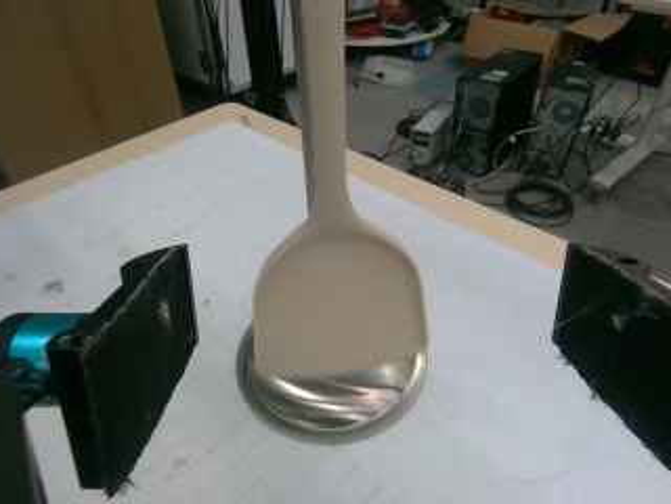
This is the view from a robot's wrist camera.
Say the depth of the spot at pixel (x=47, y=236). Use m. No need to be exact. 0.49 m
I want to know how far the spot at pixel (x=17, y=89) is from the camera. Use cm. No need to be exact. 160 cm
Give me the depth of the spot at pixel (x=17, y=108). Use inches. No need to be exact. 64 in
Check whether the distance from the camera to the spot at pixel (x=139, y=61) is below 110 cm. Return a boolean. false
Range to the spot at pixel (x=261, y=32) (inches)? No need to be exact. 53 in
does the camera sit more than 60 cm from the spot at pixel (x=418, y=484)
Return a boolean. false
